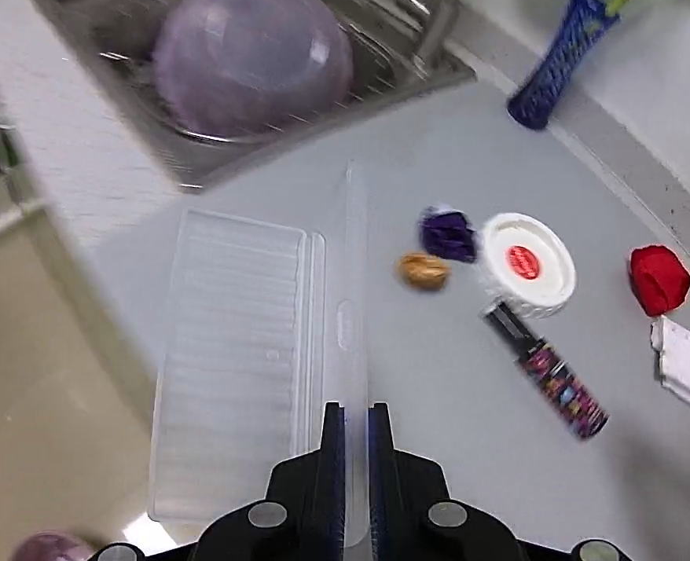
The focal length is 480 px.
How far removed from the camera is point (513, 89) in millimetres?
552

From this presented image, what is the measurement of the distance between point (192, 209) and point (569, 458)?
329 millimetres

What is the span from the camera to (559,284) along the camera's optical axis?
381 millimetres

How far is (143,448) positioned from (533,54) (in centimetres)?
105.7

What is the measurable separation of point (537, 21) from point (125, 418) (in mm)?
1102

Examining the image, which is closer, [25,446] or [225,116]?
[225,116]

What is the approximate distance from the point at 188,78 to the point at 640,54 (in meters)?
0.49

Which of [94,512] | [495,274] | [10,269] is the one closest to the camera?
[495,274]

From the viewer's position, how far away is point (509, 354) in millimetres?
343

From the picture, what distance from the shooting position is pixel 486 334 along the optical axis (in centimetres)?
34.6

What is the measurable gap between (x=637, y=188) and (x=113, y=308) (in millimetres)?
569

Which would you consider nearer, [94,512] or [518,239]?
[518,239]

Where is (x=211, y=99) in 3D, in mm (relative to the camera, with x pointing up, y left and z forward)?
(171, 126, 422)

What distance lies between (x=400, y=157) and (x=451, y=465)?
0.27 meters

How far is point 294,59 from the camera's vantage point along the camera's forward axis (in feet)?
1.39

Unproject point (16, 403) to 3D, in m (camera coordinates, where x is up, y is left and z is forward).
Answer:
(-0.284, 0.790, 0.938)

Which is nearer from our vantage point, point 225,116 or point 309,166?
point 309,166

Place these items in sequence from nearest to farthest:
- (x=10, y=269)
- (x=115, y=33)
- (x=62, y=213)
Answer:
1. (x=62, y=213)
2. (x=115, y=33)
3. (x=10, y=269)

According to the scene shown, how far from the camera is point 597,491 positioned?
0.30 m

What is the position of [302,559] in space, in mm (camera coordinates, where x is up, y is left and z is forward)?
(-46, 7, 71)

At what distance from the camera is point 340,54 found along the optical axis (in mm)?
462

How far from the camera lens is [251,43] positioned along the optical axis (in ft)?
1.34

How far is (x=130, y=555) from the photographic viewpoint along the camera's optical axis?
0.07 metres
